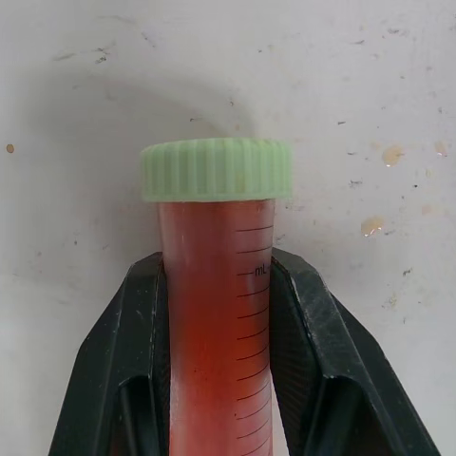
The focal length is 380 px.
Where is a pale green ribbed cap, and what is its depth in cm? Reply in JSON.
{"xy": [219, 168], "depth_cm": 7.2}
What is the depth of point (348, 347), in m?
0.062
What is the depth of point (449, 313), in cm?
10.3
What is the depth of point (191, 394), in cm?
8.5
